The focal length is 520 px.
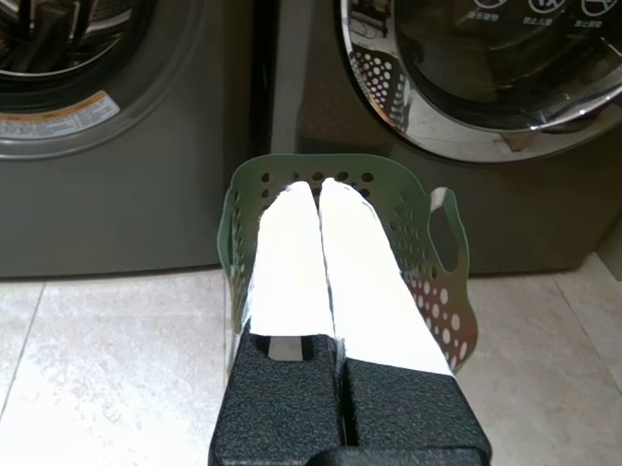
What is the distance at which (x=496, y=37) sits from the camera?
72.3cm

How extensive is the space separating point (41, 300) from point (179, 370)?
11.63 inches

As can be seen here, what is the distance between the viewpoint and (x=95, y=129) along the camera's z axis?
2.487 feet

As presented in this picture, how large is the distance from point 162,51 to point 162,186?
0.227m

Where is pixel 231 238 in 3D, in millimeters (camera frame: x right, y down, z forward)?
(-117, 7, 751)

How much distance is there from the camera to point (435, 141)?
2.645 feet

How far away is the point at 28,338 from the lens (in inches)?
33.60

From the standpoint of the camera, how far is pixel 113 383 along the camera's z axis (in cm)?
81.8

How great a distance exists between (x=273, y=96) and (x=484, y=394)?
602 mm

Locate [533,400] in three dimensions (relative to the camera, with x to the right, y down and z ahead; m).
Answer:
(0.370, 0.281, 0.909)

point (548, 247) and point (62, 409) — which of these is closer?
point (62, 409)

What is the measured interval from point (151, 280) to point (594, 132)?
0.793 metres

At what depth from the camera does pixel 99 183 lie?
2.667ft

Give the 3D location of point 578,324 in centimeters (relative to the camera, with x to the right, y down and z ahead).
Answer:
(50.7, 17.4, 103.7)

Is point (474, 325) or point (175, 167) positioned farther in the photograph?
point (175, 167)

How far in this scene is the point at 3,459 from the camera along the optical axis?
71.4cm

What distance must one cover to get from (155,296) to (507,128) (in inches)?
26.02

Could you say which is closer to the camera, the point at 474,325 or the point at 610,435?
the point at 474,325

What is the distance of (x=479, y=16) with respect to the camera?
2.286 feet

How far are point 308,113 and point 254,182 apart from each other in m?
0.132

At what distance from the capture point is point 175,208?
2.900 feet
